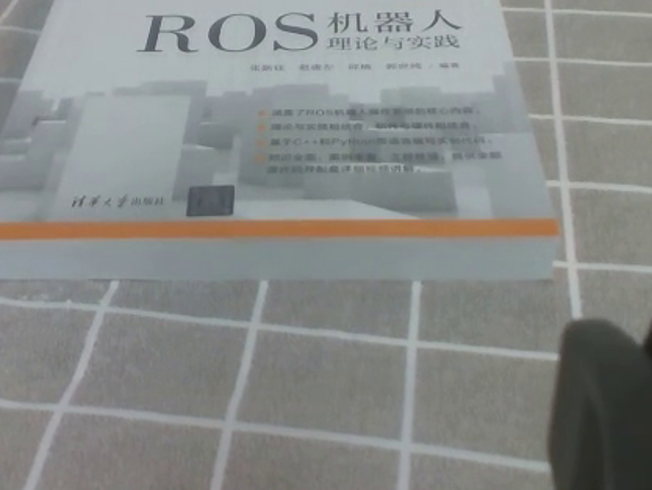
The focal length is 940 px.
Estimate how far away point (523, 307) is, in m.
0.287
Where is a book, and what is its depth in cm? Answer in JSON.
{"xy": [250, 69], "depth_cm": 35.9}
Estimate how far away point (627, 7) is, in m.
0.411
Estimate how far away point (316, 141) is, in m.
0.324
